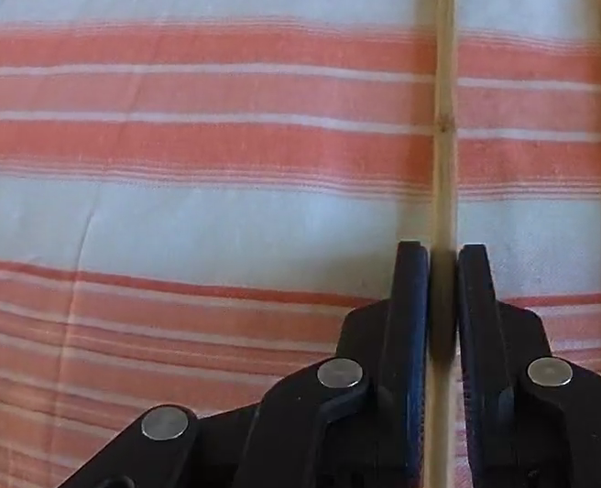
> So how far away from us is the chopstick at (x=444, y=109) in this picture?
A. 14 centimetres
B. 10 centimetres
A.
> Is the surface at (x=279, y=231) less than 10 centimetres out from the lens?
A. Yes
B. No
B.
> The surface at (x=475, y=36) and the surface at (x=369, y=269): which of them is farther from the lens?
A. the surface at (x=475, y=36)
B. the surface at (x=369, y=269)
A.
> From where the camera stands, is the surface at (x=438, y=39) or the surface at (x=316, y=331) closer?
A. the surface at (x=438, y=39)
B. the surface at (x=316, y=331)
B.
